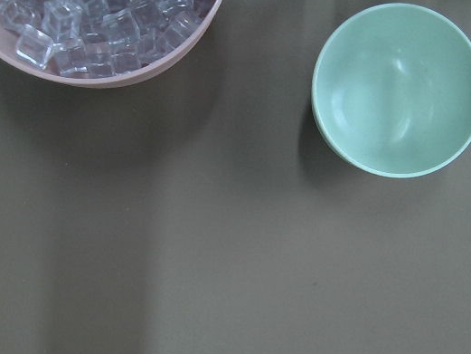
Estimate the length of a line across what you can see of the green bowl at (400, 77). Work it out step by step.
True size ≈ 13.3 cm
Edges: (398, 4), (398, 177)
Apparent size = 177 − 4 = 173 px
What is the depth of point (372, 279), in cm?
37.4
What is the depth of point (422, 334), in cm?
37.4
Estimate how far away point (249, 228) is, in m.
0.37
